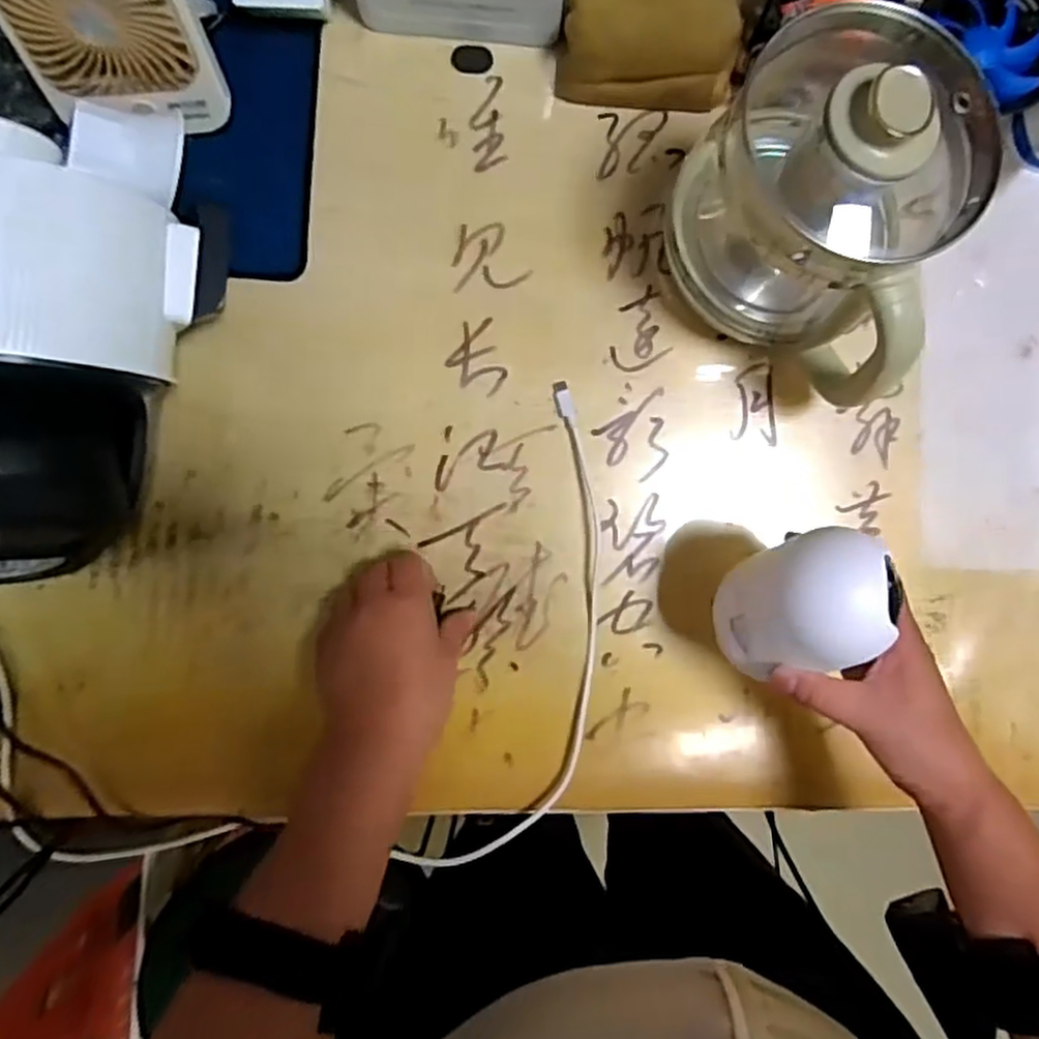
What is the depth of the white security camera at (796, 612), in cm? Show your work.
Edge pixels: (712, 603), (902, 603)
Real size ≈ 10.4 cm
Size in the image = 902 - 712 = 190 px
Focal length ≈ 740 px
Distance from the camera = focal length * real size / size in the image = 740 * 10.4 / 190 = 40.5 cm
